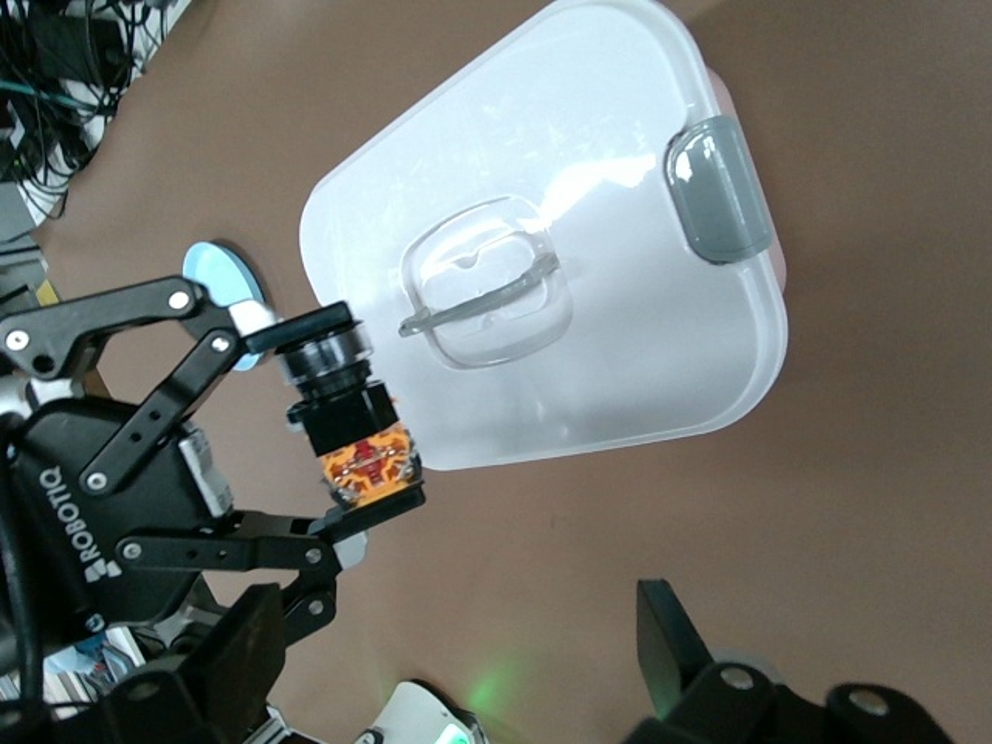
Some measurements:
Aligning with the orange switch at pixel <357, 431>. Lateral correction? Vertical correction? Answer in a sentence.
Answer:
To point right at the orange switch at pixel <357, 431>, I need to shift 40 millimetres to the left and 32 millimetres up.
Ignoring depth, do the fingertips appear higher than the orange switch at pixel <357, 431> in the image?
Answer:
No.
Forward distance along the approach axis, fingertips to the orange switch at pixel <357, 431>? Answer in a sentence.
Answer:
The orange switch at pixel <357, 431> lies ahead of the gripper tips, along the gripper axis, by 59 millimetres.
